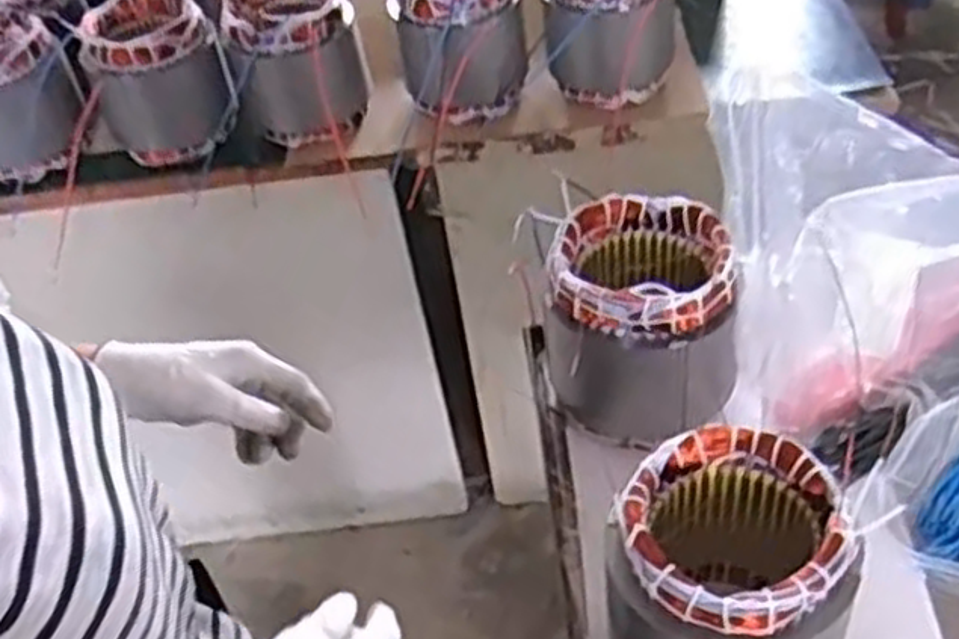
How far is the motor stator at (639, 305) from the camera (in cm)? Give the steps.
Endpoints: (639, 194), (639, 446)
Physical span: about 20.4 cm
Span in pixels = 446 - 194 = 252 px
Focal length: about 1070 px
Depth = focal length * physical span / span in pixels = 1070 * 20.4 / 252 = 86.6 cm
